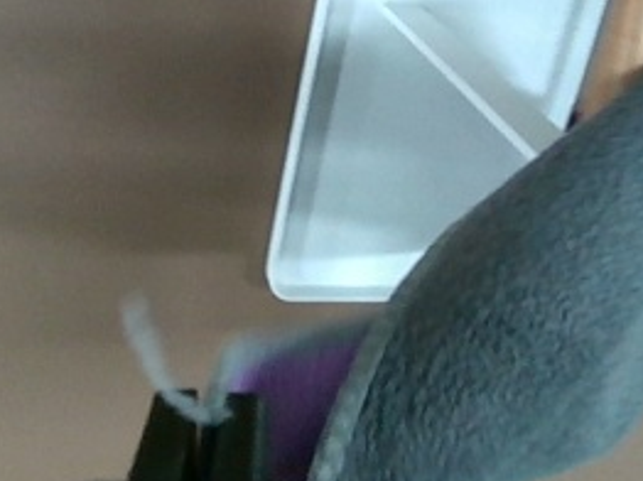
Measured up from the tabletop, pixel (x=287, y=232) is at 0 millimetres.
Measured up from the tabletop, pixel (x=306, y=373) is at 172 millimetres.
